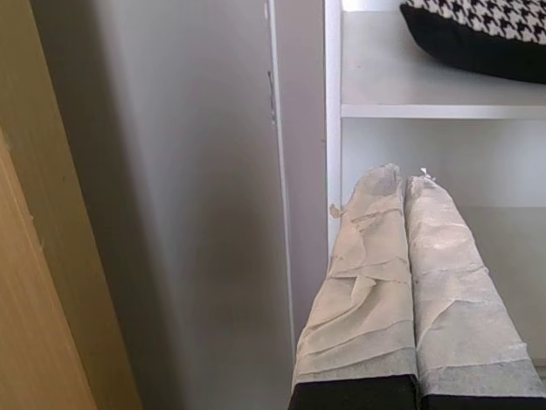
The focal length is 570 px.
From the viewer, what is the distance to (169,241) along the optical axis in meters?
0.683

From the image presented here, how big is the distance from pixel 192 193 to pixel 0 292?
0.311 meters

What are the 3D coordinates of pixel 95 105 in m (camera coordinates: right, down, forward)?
(-0.175, -0.099, 0.597)

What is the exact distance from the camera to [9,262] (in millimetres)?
330

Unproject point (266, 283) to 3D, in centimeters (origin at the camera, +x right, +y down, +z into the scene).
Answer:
(-0.8, 9.7, 70.6)

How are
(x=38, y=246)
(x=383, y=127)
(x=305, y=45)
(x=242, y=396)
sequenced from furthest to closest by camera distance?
(x=383, y=127)
(x=242, y=396)
(x=305, y=45)
(x=38, y=246)

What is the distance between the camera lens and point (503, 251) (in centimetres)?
111.9

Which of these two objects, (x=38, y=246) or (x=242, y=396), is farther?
(x=242, y=396)

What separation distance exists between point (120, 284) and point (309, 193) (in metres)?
0.265

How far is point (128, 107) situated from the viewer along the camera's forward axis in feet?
1.953

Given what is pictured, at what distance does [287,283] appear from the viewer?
705 mm

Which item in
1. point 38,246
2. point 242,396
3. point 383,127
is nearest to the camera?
point 38,246

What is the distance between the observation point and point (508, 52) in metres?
0.689

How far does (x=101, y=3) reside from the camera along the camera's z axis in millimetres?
541

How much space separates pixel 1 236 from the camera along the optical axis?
0.319m

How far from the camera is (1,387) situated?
1.340 feet

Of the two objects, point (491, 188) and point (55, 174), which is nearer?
point (55, 174)

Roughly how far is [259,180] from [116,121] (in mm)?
156

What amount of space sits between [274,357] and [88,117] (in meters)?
0.389

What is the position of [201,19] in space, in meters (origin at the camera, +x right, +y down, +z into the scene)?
(-0.065, -0.171, 0.542)

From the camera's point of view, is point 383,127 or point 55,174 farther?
point 383,127

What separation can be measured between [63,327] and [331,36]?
17.09 inches

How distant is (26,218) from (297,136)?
342 millimetres
